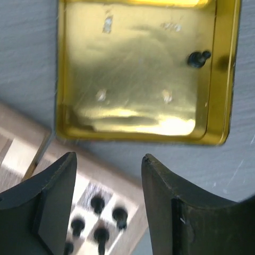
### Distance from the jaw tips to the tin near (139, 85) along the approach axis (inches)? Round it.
5

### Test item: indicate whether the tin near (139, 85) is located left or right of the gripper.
right

